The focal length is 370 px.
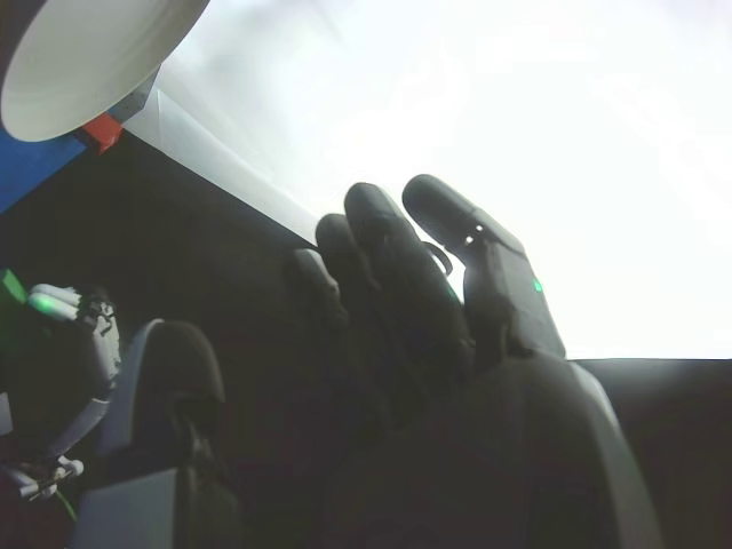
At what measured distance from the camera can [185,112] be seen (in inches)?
17.31

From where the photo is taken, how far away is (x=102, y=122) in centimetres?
33.8

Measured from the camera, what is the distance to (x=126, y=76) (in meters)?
0.276

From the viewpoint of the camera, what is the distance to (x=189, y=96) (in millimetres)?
424
